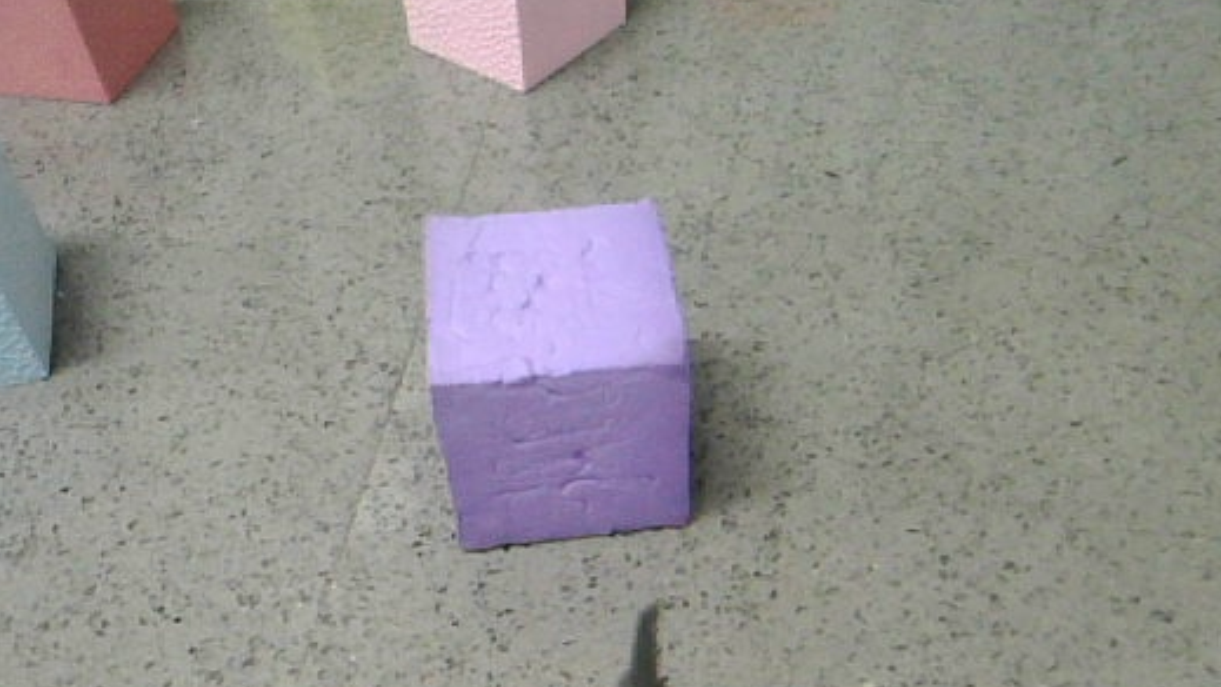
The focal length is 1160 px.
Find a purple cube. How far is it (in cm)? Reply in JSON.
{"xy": [556, 314], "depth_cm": 26.3}
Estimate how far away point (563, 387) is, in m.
0.254
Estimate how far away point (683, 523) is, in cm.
29.4
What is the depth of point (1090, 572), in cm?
28.0
